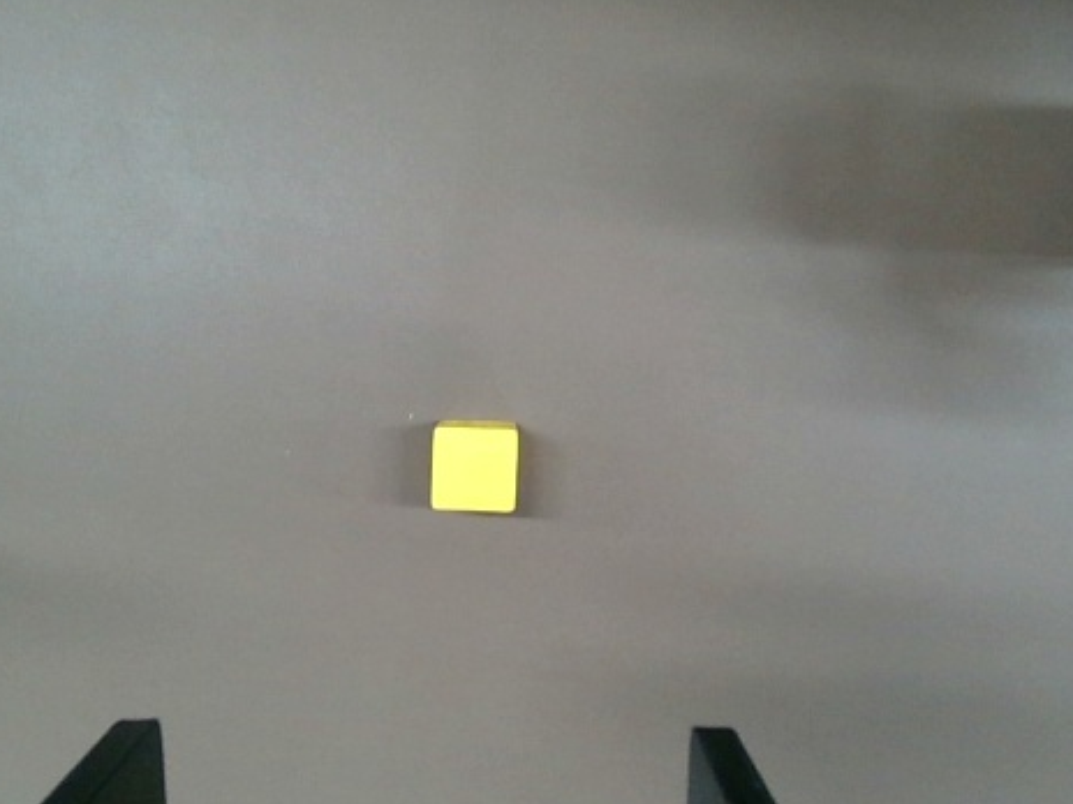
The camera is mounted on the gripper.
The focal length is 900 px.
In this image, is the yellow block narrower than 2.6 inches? yes
